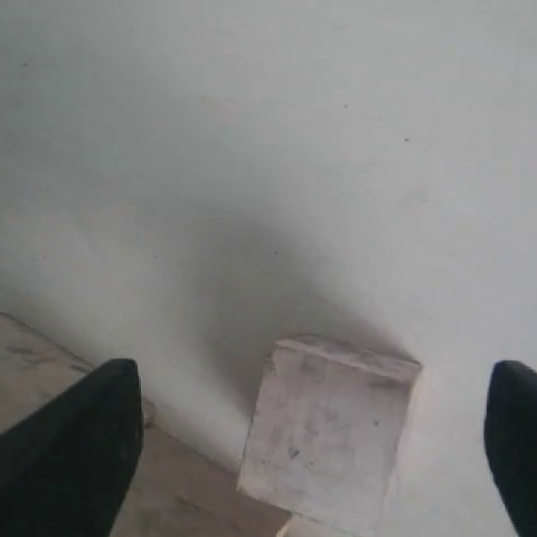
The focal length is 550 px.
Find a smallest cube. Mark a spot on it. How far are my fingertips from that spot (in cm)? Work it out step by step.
Where the fingertips would meet: at (319, 399), depth: about 12.0 cm
Smallest cube: at (335, 399), depth: about 13.2 cm
Ahead = object depth - fingertip depth = 13.2 - 12.0 = 1.2 cm
Right of the fingertips: about 0.4 cm
Down from the fingertips: about 0.3 cm
Total distance = sqrt(ahead^2 + right^2 + down^2) = sqrt(1.2^2 + 0.4^2 + 0.3^2) = 1.3 cm
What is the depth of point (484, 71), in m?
0.181
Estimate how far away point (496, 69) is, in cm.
18.0
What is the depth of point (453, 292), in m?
0.177
